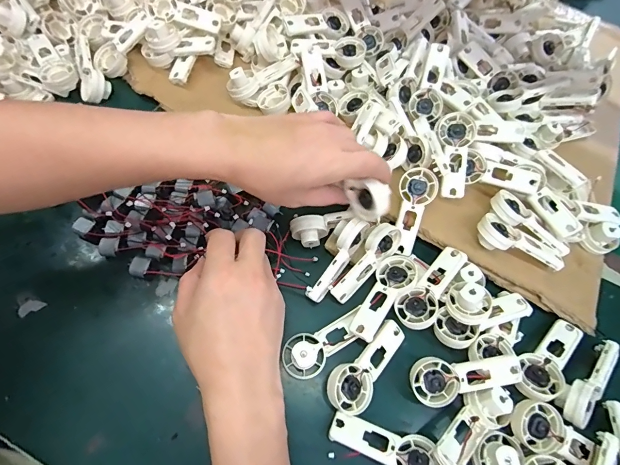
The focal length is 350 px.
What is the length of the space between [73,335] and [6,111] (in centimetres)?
20.6

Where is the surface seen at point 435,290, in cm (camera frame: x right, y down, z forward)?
(12.2, 5.6, 34.3)

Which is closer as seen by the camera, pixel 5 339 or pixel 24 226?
pixel 5 339

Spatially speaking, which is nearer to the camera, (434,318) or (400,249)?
(434,318)

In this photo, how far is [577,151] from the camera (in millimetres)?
460

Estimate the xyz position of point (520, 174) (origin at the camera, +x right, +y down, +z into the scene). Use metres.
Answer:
(0.226, -0.063, 0.380)

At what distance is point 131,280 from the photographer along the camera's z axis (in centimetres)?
35.4

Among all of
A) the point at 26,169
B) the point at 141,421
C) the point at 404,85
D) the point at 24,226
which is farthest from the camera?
the point at 404,85

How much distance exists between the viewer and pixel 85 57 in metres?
0.439

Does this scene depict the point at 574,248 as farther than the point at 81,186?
Yes

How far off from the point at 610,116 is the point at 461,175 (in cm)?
30.1

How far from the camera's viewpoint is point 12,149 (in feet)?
0.737

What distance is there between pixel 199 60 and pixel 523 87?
41.9cm

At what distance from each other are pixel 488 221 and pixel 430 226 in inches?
2.28

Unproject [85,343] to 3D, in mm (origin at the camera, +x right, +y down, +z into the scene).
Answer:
(-209, 104, 329)

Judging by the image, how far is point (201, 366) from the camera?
236 millimetres

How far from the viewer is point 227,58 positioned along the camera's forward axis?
476 millimetres

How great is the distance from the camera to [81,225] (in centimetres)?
36.4

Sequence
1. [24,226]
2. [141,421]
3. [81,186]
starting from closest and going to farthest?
[81,186], [141,421], [24,226]

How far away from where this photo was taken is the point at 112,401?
30.8 cm

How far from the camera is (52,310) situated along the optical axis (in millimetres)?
338

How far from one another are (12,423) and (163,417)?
0.120m

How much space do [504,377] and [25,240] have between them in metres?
0.479
